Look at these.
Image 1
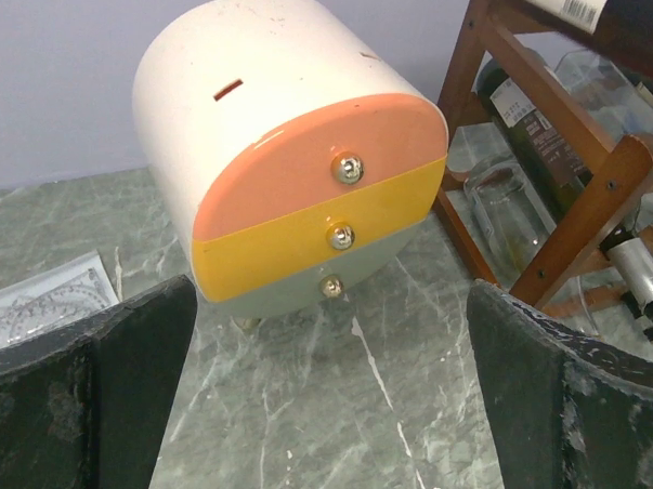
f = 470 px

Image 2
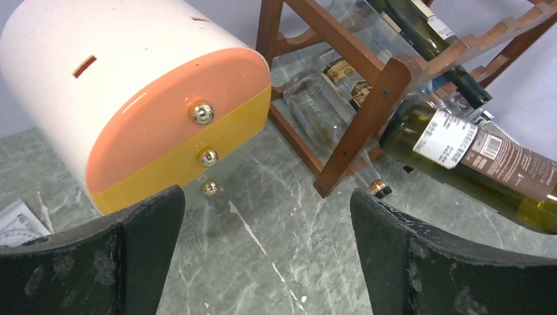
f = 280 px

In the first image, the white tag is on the right.
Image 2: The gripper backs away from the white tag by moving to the left.
